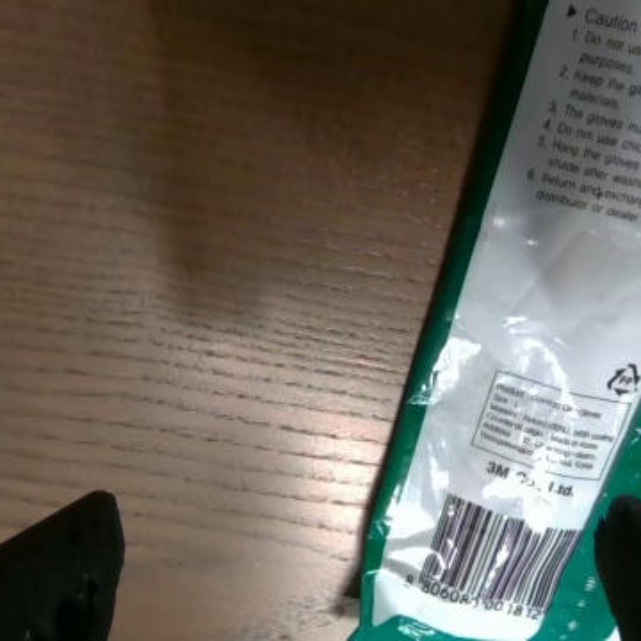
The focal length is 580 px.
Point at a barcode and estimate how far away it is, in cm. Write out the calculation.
Pixel: (497, 559)
Edges: (434, 537), (559, 573)
Size in pixels = √((559 − 434)² + (573 − 537)²) = 130 px
Physical size ≈ 3.5 cm
Distance = focal length × physical size ÷ size in pixels = 580 × 3.5 ÷ 130 = 15.6 cm
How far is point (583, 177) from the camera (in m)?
0.123
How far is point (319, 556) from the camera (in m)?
0.169
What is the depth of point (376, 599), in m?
0.161
